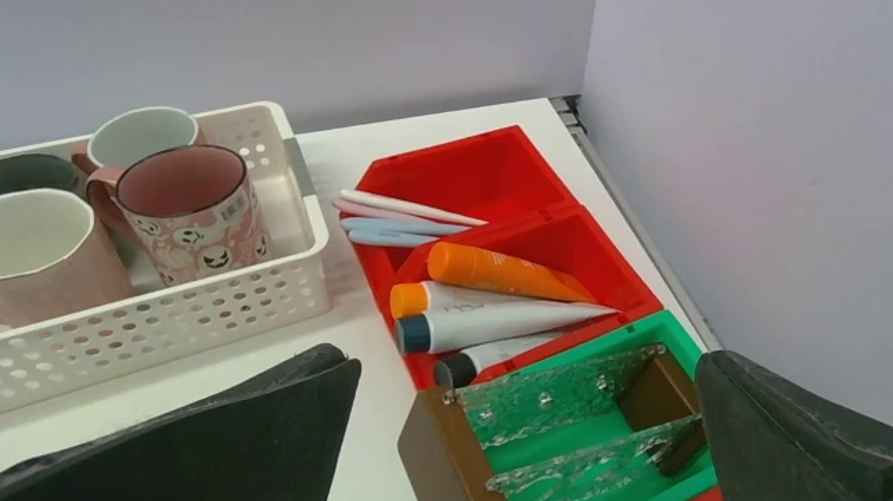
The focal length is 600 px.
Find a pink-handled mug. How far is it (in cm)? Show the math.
Pixel: (177, 199)
Edges: (160, 153), (194, 280)
Size in the image = √((194 − 160)² + (280 − 153)²) = 131 px
Physical size ≈ 9.8 cm
Depth = focal length × physical size ÷ size in the image = 600 × 9.8 ÷ 131 = 44.9 cm
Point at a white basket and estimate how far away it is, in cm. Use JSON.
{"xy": [18, 366], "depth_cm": 39.5}
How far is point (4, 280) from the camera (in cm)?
36.8
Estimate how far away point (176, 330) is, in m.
0.437
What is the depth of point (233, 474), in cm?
8.9
